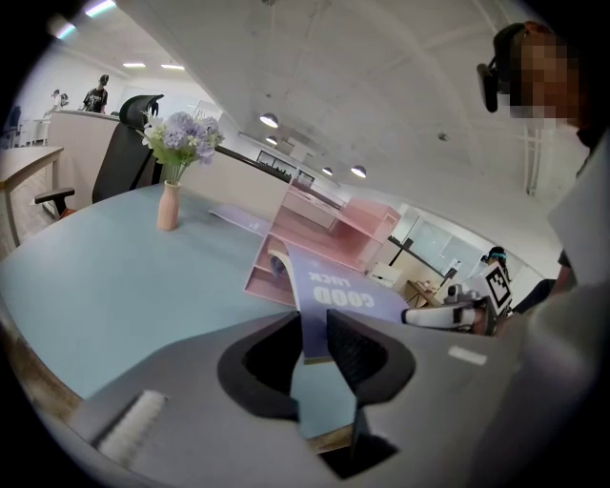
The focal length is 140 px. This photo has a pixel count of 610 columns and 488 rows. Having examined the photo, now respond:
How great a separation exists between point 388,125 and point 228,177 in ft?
12.954

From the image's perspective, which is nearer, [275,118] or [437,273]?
[437,273]

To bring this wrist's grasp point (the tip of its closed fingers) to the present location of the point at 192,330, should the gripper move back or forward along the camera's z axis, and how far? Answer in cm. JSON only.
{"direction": "forward", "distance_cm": 5.6}

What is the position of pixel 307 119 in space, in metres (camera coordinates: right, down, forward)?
(0.019, -3.900, 3.802)

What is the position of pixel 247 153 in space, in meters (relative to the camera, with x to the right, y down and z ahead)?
(-2.730, -3.996, 5.727)

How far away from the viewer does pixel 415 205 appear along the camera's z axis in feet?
10.942

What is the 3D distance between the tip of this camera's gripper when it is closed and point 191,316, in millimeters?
224

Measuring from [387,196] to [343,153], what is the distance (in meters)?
2.397

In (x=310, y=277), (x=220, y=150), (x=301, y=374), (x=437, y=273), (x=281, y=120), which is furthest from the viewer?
(x=281, y=120)

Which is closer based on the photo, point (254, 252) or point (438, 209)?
point (254, 252)

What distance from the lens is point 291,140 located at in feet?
17.333

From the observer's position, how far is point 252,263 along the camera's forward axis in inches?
15.47

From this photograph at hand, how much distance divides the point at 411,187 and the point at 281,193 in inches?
169.81

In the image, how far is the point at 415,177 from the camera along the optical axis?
3.426 meters

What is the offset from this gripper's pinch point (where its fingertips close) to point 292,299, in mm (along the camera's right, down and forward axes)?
(-45, 95, 234)

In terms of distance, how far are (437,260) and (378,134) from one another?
4179 mm

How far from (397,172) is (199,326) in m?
5.449

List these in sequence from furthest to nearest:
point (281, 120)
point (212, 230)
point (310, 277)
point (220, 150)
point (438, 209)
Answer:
point (281, 120)
point (438, 209)
point (220, 150)
point (212, 230)
point (310, 277)

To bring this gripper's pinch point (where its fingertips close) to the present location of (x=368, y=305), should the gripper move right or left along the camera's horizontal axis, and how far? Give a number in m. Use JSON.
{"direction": "right", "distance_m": 0.061}

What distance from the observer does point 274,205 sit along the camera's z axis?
0.738m

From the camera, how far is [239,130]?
470.6 centimetres

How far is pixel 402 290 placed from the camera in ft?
4.765

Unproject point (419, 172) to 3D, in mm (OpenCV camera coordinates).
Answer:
(3265, -1962, 3283)

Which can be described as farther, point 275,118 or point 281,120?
point 281,120

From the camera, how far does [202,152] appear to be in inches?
8.71

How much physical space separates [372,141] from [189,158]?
4864 mm

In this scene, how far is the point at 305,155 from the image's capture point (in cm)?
569.9
